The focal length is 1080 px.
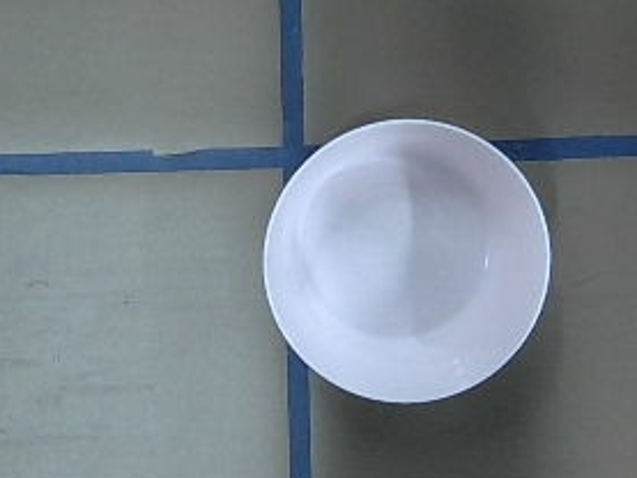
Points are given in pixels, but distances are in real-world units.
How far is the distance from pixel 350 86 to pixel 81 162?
0.126 metres

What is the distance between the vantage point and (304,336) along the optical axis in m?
0.472

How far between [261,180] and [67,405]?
0.138 meters

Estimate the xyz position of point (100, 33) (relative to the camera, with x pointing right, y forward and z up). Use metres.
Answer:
(-0.097, 0.472, 0.092)

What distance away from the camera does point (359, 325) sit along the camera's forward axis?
49.4 cm

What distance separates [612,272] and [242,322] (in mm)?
171

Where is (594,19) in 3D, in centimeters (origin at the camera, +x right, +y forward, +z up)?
(12.3, 47.7, 9.8)

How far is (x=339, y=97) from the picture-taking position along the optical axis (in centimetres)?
48.1

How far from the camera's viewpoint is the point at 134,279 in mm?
492

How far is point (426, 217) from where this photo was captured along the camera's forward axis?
1.598 feet

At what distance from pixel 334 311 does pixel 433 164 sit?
3.17 inches

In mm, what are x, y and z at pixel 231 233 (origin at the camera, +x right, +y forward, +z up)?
(-40, 490, 3)

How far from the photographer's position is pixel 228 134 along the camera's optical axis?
483 millimetres

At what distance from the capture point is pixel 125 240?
1.603 ft

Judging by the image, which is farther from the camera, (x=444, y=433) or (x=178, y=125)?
(x=444, y=433)

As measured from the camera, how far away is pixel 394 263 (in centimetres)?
49.1

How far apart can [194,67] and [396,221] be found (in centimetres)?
11.4

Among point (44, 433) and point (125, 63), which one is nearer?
point (125, 63)

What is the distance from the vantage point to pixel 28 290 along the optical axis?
0.492 metres

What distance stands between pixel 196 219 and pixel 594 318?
7.42 inches
